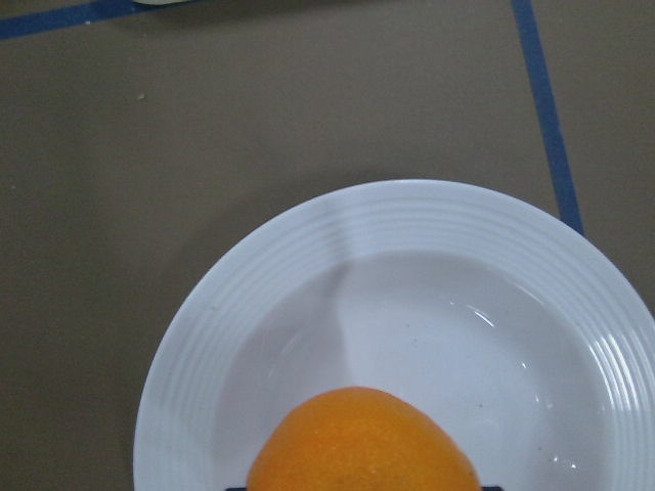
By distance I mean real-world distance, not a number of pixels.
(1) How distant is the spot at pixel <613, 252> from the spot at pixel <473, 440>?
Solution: 114 millimetres
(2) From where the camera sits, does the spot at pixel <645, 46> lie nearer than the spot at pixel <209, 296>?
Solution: No
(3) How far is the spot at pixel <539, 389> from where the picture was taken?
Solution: 213 millimetres
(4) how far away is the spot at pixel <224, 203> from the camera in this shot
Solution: 229 millimetres
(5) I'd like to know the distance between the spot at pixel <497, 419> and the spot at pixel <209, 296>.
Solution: 144 millimetres
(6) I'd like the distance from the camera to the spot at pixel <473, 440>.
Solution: 220 millimetres
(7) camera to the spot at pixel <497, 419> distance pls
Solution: 221 millimetres
